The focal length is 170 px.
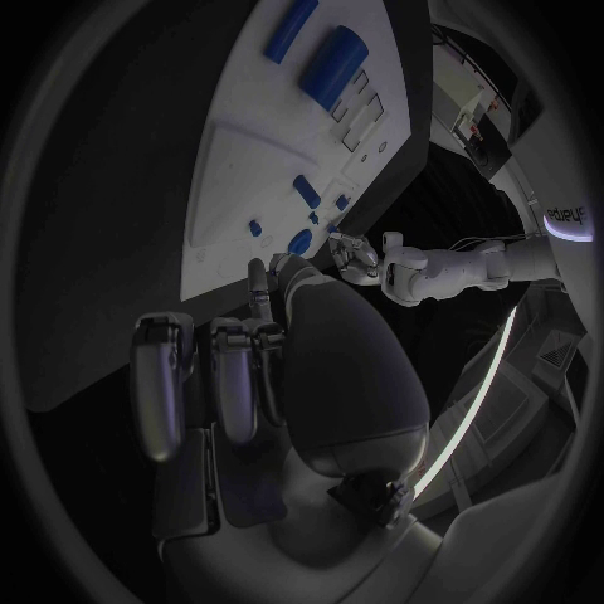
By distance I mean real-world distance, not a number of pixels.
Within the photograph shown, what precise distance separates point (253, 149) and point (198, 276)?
0.518 feet

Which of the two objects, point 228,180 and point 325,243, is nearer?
point 228,180

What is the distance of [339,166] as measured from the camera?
232 millimetres

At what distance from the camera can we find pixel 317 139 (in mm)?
165

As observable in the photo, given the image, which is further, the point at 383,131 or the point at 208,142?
the point at 383,131

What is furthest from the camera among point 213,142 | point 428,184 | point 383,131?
point 428,184

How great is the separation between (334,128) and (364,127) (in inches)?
1.76

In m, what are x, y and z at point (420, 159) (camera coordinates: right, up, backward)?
(0.444, 0.410, -0.430)

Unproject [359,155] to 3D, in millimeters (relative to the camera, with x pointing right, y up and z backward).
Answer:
(101, 192, -228)

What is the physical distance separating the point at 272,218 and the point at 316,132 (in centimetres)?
10.4

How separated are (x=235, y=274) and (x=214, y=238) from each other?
12.3 cm

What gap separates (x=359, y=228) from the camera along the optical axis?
0.611 metres

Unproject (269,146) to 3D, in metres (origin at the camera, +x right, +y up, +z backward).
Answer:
(-0.025, 0.112, -0.127)

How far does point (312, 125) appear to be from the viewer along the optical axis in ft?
0.474

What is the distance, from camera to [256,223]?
0.191 m

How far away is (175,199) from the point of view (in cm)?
12.0

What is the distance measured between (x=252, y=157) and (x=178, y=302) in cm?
20.5

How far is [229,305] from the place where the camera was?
376 mm

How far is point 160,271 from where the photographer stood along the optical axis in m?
0.162

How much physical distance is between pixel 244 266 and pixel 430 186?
4.476ft

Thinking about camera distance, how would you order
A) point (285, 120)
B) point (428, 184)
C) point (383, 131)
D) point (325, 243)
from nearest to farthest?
point (285, 120)
point (383, 131)
point (325, 243)
point (428, 184)

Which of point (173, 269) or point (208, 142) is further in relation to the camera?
point (173, 269)

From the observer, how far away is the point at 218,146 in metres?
0.098
